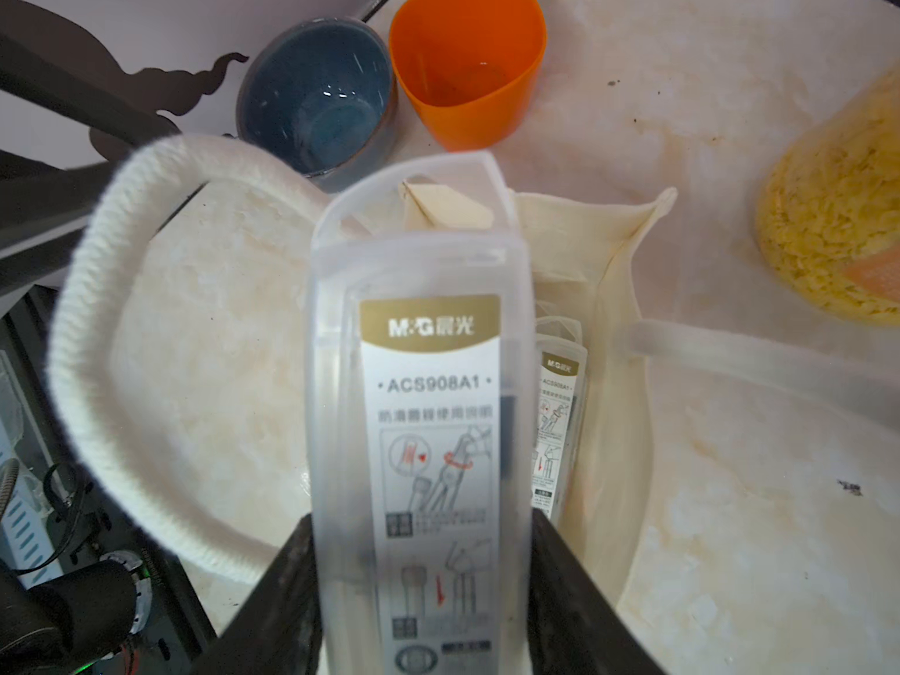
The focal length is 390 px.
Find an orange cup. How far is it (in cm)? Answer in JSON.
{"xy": [468, 32], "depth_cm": 34.1}
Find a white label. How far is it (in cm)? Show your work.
Position in the image: (434, 403)
Endpoints: (371, 486), (499, 485)
Span in pixels = √((499 - 371)² + (486 - 485)²) = 128 px
Actual span ≈ 2.4 cm
Depth = focal length · actual span / span in pixels = 390 · 2.4 / 128 = 7.3 cm
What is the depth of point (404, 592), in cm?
7.5
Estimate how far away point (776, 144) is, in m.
0.30
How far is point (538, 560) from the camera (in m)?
0.08
